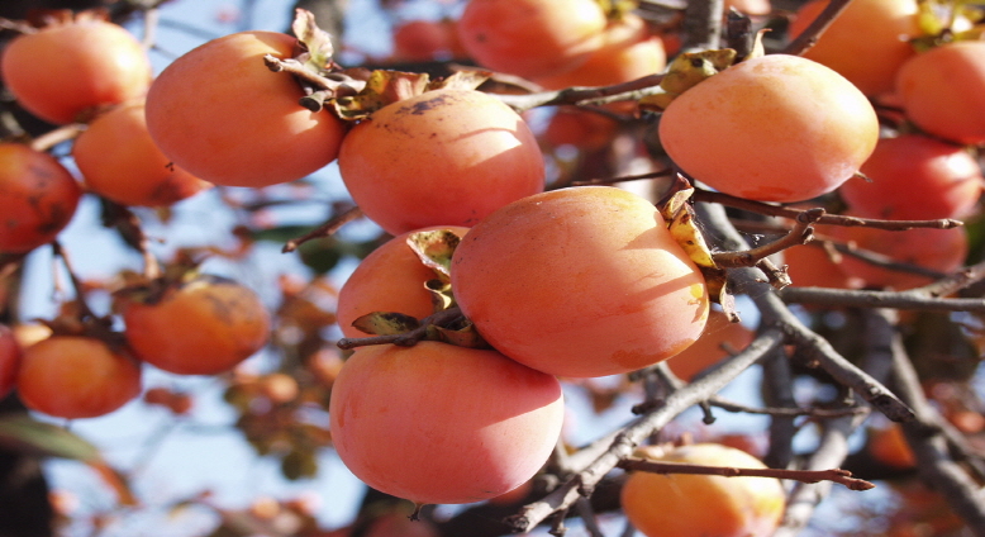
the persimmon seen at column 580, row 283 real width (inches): 2.6
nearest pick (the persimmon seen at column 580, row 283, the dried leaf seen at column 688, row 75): persimmon
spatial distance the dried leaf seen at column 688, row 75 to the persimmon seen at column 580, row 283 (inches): 4.3
